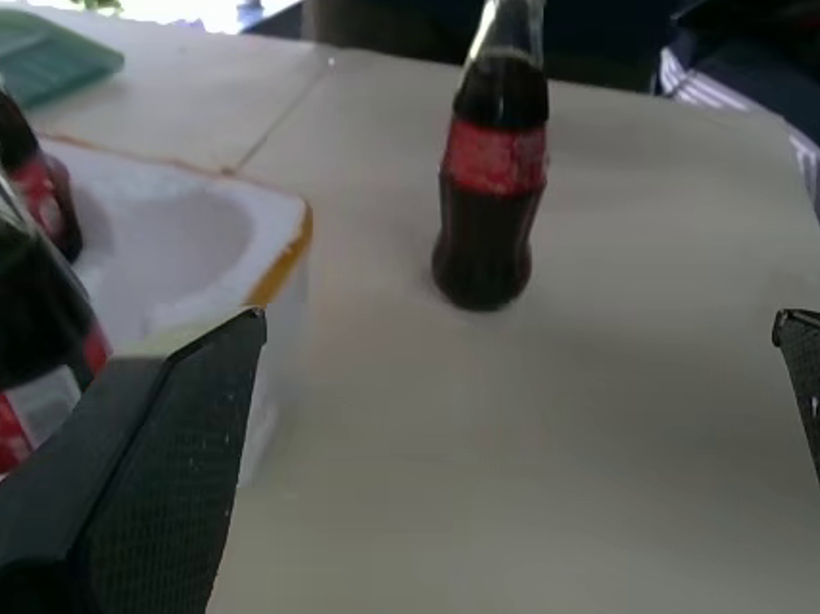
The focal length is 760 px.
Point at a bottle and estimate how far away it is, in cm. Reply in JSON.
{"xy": [492, 177], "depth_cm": 36.3}
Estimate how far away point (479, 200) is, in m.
0.369
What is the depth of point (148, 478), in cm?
6.6
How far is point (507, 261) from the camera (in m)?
0.391
